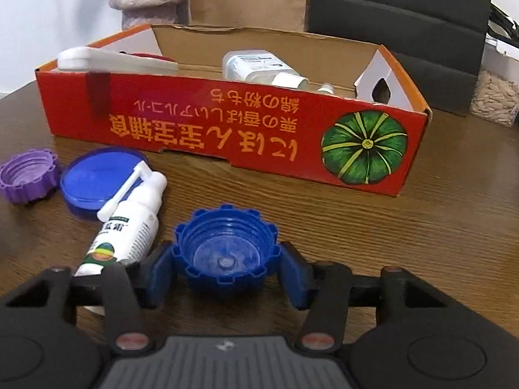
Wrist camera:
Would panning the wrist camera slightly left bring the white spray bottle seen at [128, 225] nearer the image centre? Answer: yes
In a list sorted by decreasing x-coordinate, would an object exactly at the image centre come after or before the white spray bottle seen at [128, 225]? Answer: before
